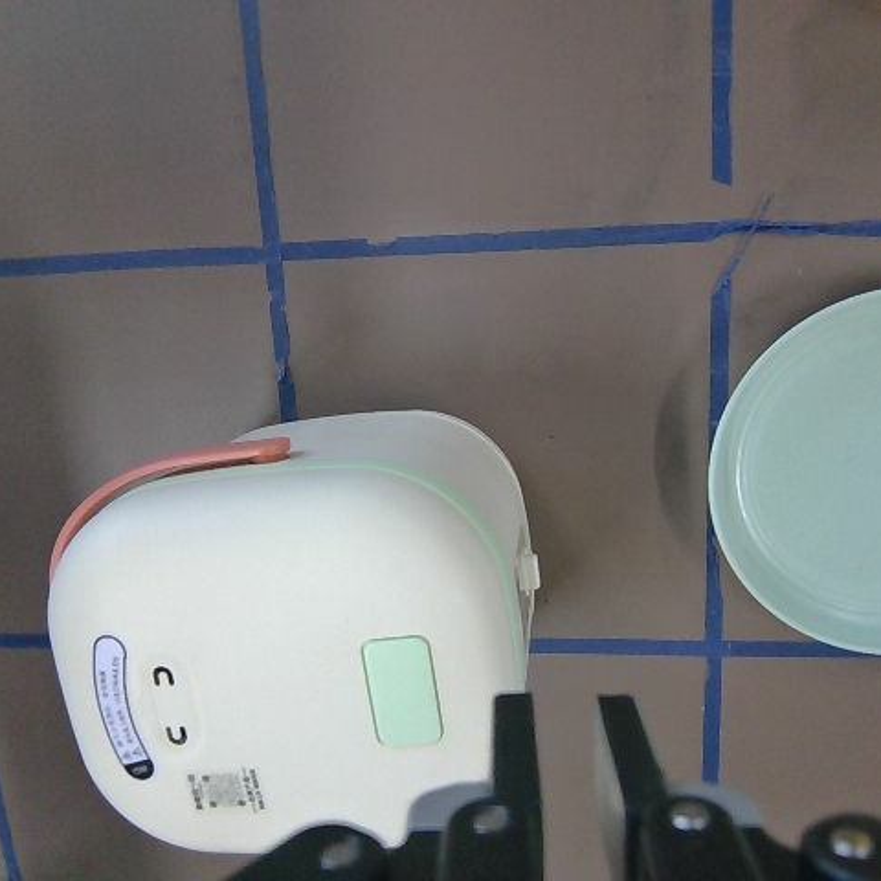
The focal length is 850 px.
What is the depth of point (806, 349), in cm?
43.6
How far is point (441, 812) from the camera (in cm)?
13.2
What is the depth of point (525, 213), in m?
0.45
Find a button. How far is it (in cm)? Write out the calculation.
Pixel: (399, 669)
Endpoints: (369, 697), (436, 686)
Span in the image = √((436 − 369)² + (697 − 686)²) = 68 px
True span ≈ 2.6 cm
Depth = focal length × true span / span in the image = 850 × 2.6 / 68 = 32.5 cm
